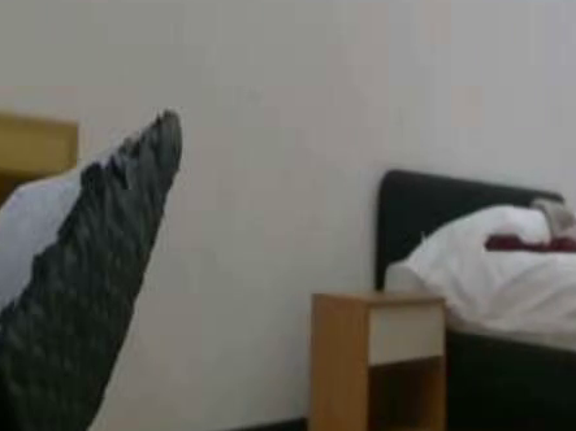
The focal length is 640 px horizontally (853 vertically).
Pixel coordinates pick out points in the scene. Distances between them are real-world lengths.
point-to-point distance the point at x=307, y=118–the point at x=523, y=200 - 1.40 m
point-to-point distance the point at x=222, y=322–the point at x=394, y=197 - 0.89 m
point-to-point distance the point at x=376, y=405–the point at x=100, y=27 - 1.34 m
camera depth of the point at x=376, y=405 - 2.26 m
depth at the point at x=307, y=118 - 2.61 m
